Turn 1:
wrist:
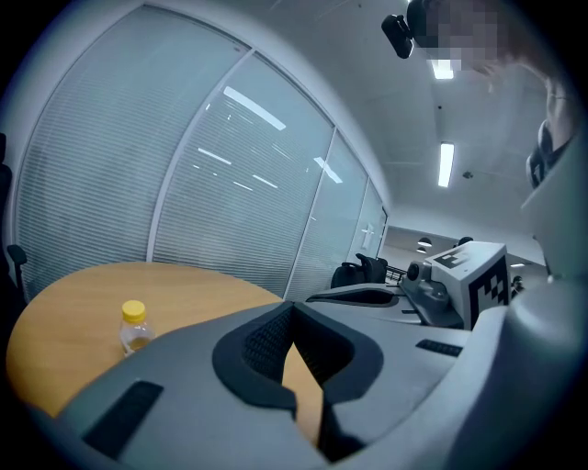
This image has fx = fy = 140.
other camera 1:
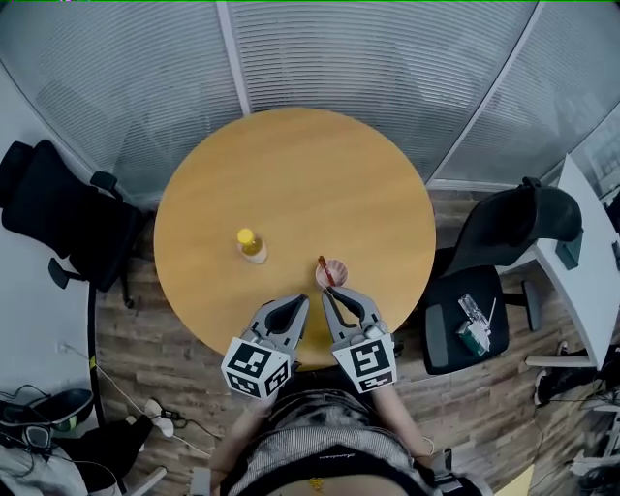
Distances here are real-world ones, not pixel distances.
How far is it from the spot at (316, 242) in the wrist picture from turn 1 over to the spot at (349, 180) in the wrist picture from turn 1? 0.96 meters
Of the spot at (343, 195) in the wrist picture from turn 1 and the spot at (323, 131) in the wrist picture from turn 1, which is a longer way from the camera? The spot at (343, 195) in the wrist picture from turn 1
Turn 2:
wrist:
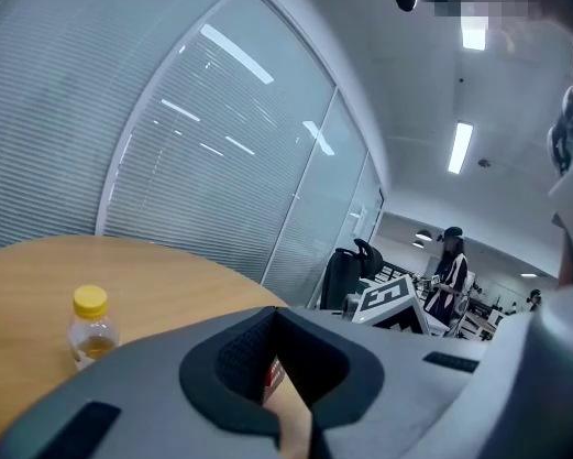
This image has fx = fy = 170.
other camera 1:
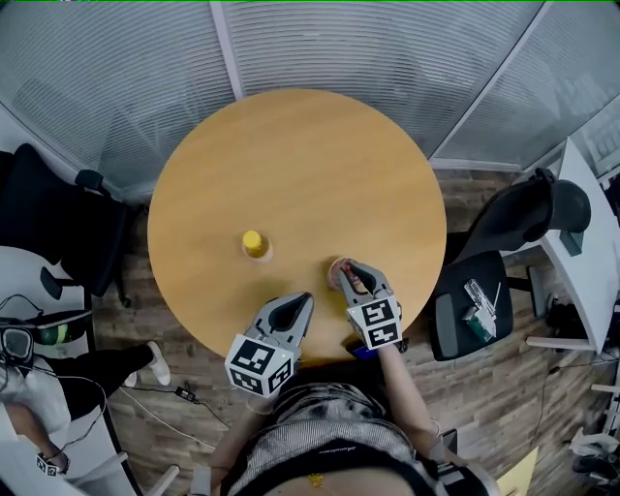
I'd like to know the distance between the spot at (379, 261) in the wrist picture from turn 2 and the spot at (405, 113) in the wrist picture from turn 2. 2.95 meters
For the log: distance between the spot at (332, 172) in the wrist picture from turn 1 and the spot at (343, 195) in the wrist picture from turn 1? 0.37 meters
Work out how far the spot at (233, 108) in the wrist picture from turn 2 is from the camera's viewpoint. 0.75 meters
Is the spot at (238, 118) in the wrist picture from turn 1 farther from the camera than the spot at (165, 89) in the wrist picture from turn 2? Yes
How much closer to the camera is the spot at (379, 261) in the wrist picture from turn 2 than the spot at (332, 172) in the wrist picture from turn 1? 0.59 meters
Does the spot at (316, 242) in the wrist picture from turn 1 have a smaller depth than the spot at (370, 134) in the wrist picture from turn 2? Yes
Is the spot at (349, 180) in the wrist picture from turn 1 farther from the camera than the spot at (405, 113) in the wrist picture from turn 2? No
